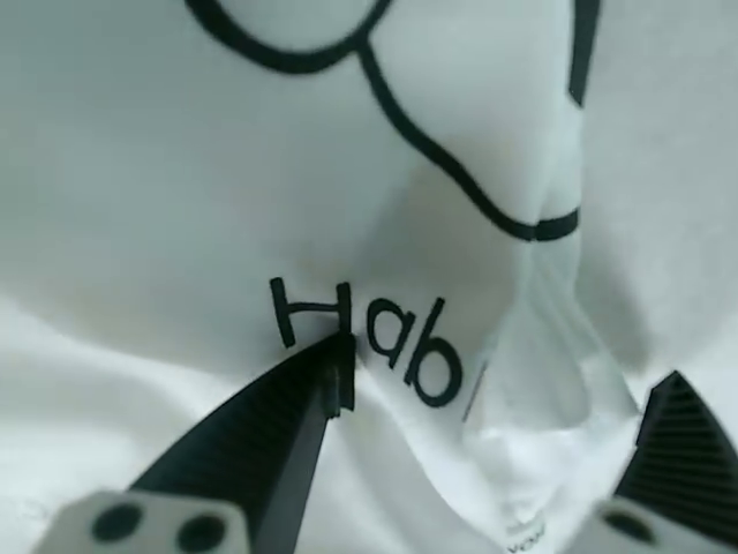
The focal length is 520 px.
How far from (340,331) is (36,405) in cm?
8.5

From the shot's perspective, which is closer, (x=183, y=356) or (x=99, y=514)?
(x=99, y=514)

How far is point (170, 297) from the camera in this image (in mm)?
131

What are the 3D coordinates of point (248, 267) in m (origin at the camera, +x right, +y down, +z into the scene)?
(-0.033, -0.003, 0.129)

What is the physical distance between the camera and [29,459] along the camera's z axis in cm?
15.2

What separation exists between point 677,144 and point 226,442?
0.100 metres

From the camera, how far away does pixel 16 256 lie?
12.0 cm

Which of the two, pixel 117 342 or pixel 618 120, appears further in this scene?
pixel 117 342

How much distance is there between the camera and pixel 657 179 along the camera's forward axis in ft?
0.334

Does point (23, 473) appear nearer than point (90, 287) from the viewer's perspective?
No

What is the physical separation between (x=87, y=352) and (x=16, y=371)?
19 mm

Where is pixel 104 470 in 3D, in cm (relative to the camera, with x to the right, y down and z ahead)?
(-8.2, 5.7, 15.4)

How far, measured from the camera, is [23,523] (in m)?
0.173

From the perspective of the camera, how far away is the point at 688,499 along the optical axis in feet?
0.267

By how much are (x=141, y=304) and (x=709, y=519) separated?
12.5cm

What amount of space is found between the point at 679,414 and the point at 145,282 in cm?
12.2

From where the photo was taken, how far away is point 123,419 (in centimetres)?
14.6

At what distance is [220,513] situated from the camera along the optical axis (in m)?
0.075

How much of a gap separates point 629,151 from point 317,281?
0.074 meters

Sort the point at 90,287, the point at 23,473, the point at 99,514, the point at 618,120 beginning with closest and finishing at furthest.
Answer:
the point at 99,514 < the point at 618,120 < the point at 90,287 < the point at 23,473

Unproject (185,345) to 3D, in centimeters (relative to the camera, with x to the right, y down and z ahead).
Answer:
(-5.1, 1.8, 13.8)

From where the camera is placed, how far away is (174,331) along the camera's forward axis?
0.135m

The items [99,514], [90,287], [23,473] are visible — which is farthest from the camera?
[23,473]
